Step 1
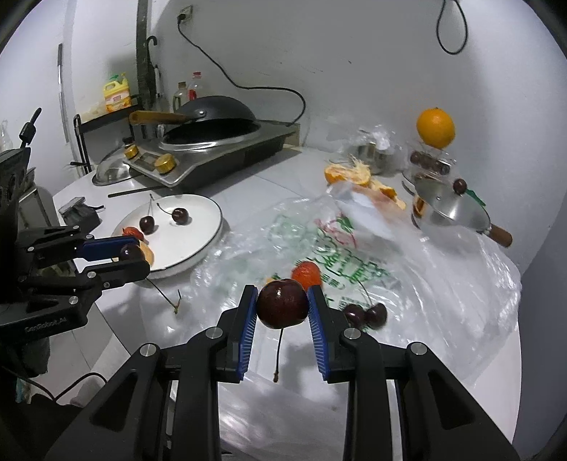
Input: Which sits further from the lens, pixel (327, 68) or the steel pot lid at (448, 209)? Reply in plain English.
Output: Probably pixel (327, 68).
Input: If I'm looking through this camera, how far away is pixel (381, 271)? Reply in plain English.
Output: Roughly 25.9 cm from the viewpoint.
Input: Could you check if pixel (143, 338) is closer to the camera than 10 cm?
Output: no
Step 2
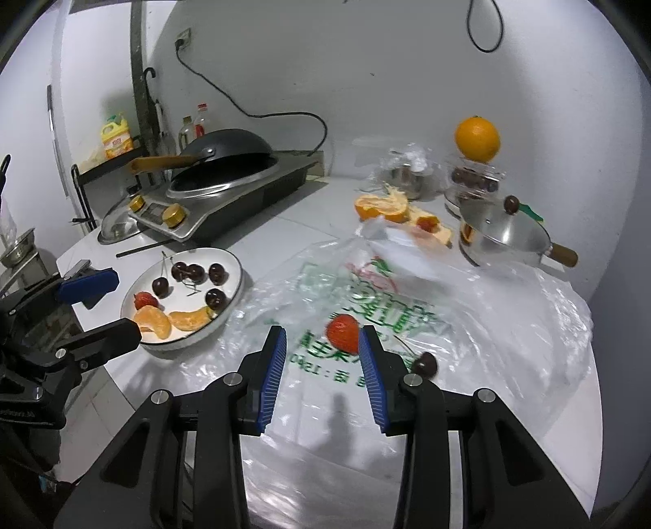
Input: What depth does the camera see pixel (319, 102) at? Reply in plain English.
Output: Looks like 58.5 cm.
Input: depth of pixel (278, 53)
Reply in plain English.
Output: That's 52.7 cm.
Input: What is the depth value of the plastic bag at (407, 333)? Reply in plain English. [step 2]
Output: Depth: 25.2 cm.
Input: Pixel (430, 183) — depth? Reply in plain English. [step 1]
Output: Somewhere near 35.0 cm.
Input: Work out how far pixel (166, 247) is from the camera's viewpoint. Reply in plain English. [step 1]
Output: Its depth is about 29.2 cm.
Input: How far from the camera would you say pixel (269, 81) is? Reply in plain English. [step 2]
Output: The camera is 59.6 cm from pixel (269, 81).
